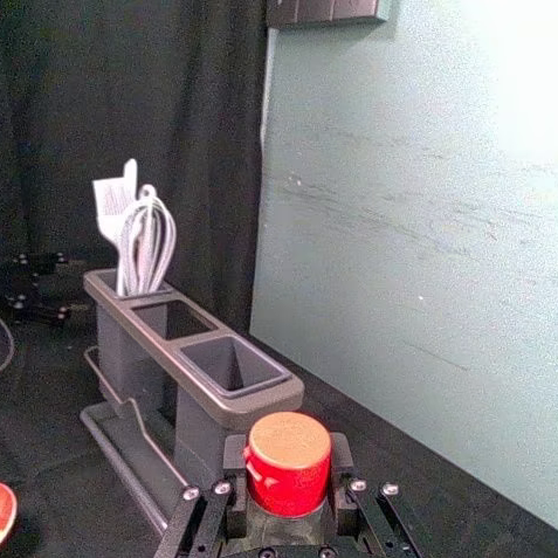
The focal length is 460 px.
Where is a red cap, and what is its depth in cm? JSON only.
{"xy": [289, 465], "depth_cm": 13.2}
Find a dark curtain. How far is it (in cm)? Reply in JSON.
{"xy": [93, 105], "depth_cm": 87.0}
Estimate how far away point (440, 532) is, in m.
0.383
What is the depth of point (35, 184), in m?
0.864
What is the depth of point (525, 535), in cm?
38.6
